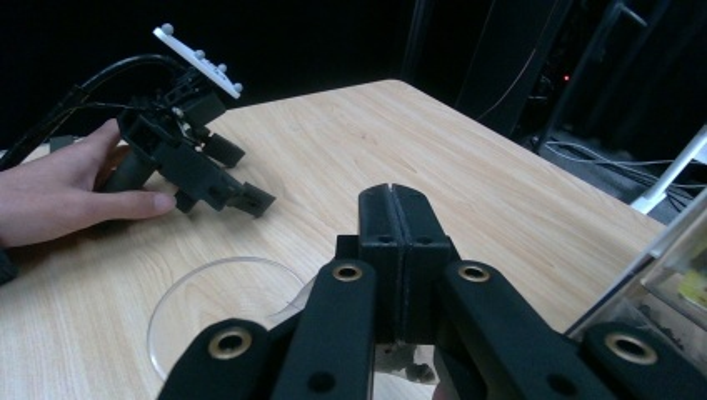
| camera depth of the point at (282,64) | 119.5cm |
| lens-to-point at (54,264) distance | 27.3cm |
| shallower of the point at (487,282) and the point at (551,204) | the point at (487,282) |
| the point at (245,365) distance from lens | 5.3cm |
| front-most of the point at (79,240), the point at (476,200) | the point at (79,240) |
| the point at (476,200) → the point at (245,365) length | 38.9cm |
